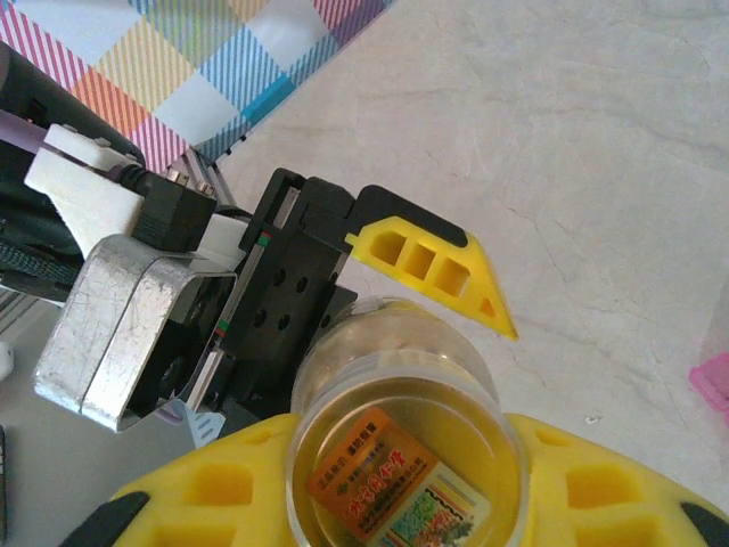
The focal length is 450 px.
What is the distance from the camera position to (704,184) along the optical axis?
1.087ft

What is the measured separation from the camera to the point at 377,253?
148mm

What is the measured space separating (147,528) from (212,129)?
2.250 ft

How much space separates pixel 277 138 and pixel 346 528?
56.6 cm

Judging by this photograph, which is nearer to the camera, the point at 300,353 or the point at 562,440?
the point at 562,440

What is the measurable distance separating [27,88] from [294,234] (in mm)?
105

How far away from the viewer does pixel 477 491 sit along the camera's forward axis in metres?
0.071

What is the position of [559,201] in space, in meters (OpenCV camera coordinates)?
(0.170, -0.063, 0.378)

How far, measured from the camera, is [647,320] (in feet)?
1.038

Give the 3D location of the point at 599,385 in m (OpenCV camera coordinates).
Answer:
(0.171, 0.079, 0.316)

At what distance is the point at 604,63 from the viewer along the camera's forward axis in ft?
1.330

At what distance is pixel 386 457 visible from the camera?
69 mm

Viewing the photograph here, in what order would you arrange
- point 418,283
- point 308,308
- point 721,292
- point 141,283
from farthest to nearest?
point 721,292 > point 308,308 > point 418,283 > point 141,283

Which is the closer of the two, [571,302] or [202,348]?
[202,348]

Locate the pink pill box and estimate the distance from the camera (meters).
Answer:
[713,382], 0.271 meters

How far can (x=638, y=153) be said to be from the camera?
362 millimetres

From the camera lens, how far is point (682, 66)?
37.1cm

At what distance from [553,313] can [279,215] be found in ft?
0.859
